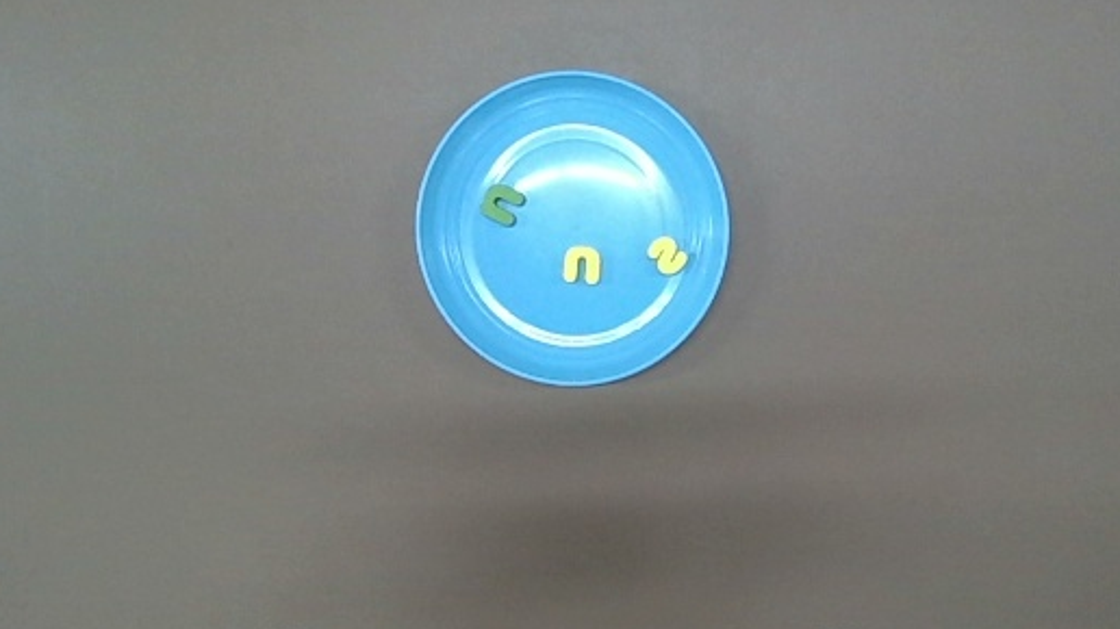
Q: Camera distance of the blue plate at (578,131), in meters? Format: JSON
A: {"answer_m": 0.540}
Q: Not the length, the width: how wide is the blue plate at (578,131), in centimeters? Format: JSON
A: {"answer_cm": 19.9}
